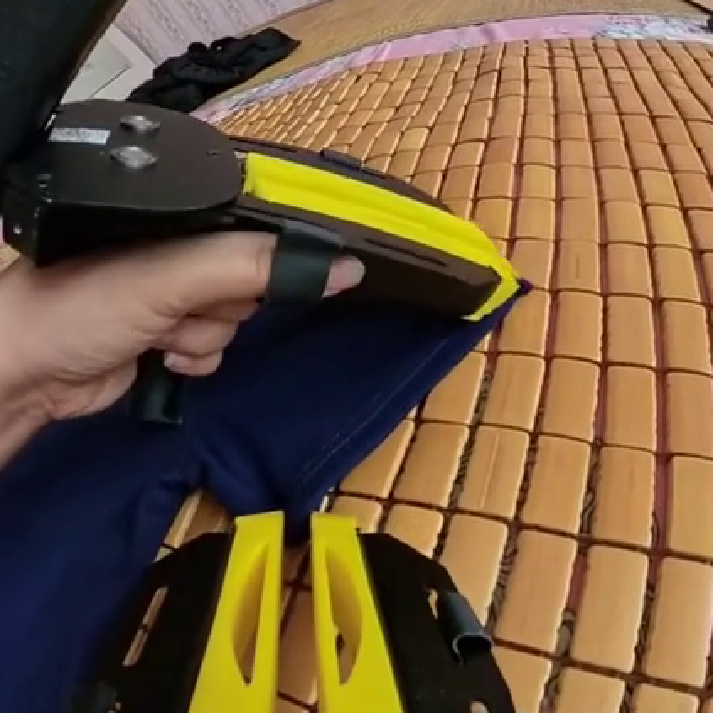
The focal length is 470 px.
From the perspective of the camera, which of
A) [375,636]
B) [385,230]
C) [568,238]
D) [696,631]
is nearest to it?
[375,636]

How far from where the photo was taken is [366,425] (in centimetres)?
19.4

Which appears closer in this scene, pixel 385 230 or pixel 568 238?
pixel 385 230

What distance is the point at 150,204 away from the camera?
4.65 inches

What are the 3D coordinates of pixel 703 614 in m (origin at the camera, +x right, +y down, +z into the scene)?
(0.113, 0.068, 0.112)

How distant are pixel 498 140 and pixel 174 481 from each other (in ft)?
1.012

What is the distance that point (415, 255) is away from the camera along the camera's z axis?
0.551 ft

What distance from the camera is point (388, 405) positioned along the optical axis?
0.650 feet

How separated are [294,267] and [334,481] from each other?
0.085 metres

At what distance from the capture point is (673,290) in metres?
0.200

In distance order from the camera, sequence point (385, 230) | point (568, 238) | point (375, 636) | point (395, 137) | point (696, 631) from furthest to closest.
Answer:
1. point (395, 137)
2. point (568, 238)
3. point (385, 230)
4. point (696, 631)
5. point (375, 636)

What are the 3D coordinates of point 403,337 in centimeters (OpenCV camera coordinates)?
(2.1, -0.9, 21.9)

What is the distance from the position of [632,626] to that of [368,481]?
0.110 metres

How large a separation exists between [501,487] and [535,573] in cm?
3.4

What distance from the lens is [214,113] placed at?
717 millimetres

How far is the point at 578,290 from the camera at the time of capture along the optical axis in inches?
8.57

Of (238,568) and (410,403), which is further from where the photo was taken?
(410,403)

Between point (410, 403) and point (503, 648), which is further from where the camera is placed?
point (410, 403)

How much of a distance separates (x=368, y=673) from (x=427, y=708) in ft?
0.038

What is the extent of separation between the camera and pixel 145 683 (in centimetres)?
5.7

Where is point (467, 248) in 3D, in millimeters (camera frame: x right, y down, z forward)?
(44, -44, 189)

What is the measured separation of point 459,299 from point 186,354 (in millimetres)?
104

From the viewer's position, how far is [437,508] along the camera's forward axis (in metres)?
0.167
